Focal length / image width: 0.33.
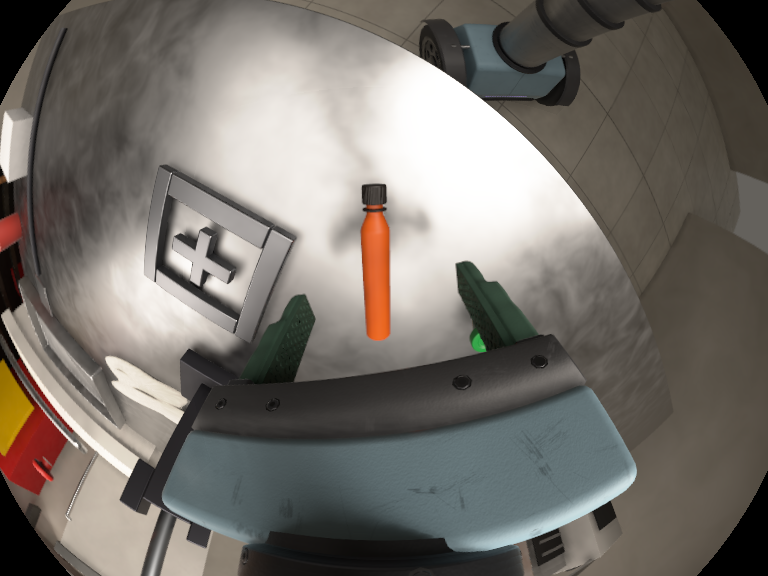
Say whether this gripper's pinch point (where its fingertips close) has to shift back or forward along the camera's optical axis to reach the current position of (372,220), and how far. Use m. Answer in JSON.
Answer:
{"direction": "forward", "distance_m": 0.025}

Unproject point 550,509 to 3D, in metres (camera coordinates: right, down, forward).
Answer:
(0.027, 0.036, 0.024)

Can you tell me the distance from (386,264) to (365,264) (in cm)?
1.6

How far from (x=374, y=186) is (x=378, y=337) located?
126 millimetres

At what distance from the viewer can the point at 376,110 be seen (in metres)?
0.155

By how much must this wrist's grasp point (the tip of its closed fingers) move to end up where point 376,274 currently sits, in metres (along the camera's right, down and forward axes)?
(-0.004, -0.013, 0.040)

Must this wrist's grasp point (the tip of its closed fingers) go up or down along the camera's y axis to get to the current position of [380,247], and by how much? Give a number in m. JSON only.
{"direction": "up", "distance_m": 0.032}

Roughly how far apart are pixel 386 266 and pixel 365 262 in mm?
16

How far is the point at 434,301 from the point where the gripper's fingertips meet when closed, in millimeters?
91

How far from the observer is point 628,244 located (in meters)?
1.120

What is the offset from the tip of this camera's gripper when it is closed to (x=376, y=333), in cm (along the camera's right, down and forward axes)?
(-0.5, 3.7, 6.7)

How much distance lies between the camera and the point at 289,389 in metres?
0.066

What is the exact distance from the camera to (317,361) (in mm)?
266

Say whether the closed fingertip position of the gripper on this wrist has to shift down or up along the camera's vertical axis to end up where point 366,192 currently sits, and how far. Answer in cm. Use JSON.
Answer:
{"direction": "up", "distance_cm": 6.9}

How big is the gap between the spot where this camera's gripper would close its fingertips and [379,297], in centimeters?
5.0

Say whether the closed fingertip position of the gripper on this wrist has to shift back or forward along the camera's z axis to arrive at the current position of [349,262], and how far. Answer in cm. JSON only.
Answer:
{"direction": "forward", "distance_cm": 5.9}

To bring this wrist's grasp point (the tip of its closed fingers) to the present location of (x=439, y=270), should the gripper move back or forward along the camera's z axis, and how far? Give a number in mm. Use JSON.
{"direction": "forward", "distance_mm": 63}

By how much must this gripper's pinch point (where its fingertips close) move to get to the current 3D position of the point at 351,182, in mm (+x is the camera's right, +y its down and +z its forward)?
(-23, -82, 29)

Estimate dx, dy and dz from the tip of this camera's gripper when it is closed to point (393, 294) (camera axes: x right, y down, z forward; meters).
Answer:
(0.010, 0.003, 0.074)

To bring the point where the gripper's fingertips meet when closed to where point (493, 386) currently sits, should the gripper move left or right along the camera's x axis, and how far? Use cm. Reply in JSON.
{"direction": "right", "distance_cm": 2.7}
